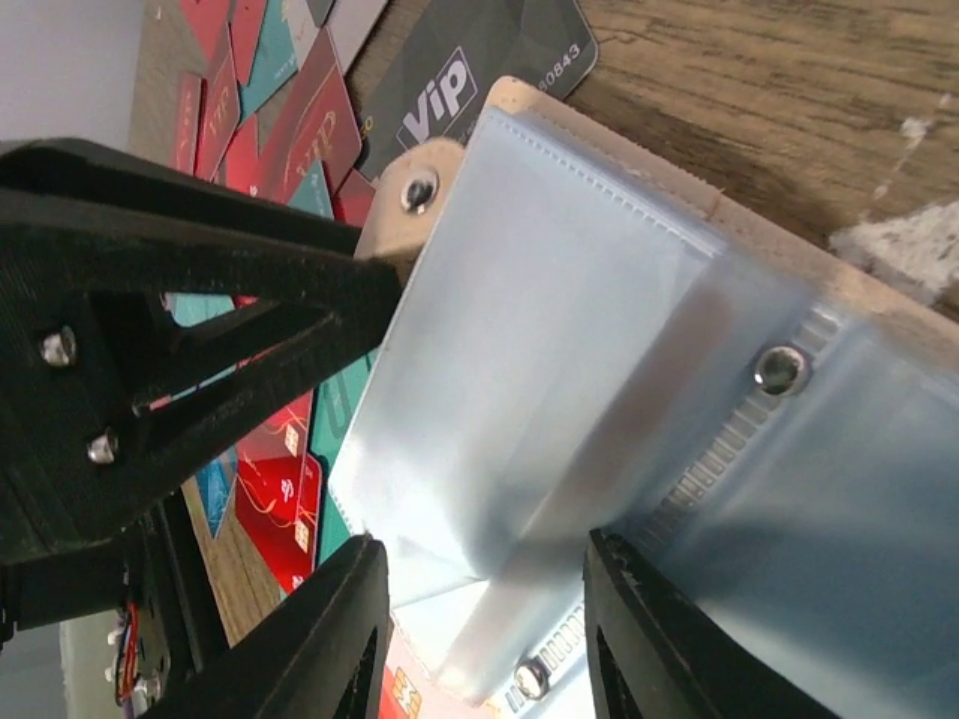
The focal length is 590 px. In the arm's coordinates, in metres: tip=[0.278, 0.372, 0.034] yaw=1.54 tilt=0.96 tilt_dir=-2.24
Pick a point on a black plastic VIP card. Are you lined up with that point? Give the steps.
Black plastic VIP card: at (471, 44)
Going straight down, the gripper lands at: (519, 562)
Offset right in the picture ≈ -0.023 m
Offset up in the picture ≈ 0.107 m
Picture right, in the arm's axes = (cos(yaw), sin(yaw)) = (cos(1.54), sin(1.54)) = (0.031, 1.000)
Picture up, in the arm's axes = (-sin(yaw), cos(yaw)) = (-1.000, 0.031)
Move = offset right × picture right + offset up × picture up = -0.023 × (0.031, 1.000) + 0.107 × (-1.000, 0.031) = (-0.108, -0.020) m
Goal = tip + move = (0.278, 0.372) + (-0.108, -0.020) = (0.170, 0.352) m
Length of the move = √((-0.108)² + (-0.020)²) = 0.110 m
Lined up (within 0.02 m)? 0.110 ≥ 0.02, so no
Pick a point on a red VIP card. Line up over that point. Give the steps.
Red VIP card: at (221, 108)
Going straight down, the gripper lands at: (519, 562)
Offset right in the picture ≈ -0.200 m
Offset up in the picture ≈ 0.163 m
Picture right, in the arm's axes = (cos(yaw), sin(yaw)) = (cos(1.54), sin(1.54)) = (0.031, 1.000)
Picture up, in the arm's axes = (-sin(yaw), cos(yaw)) = (-1.000, 0.031)
Move = offset right × picture right + offset up × picture up = -0.200 × (0.031, 1.000) + 0.163 × (-1.000, 0.031) = (-0.169, -0.195) m
Goal = tip + move = (0.278, 0.372) + (-0.169, -0.195) = (0.109, 0.177) m
Length of the move = √((-0.169)² + (-0.195)²) = 0.258 m
Lined up before moving (within 0.02 m)? 0.258 ≥ 0.02, so no
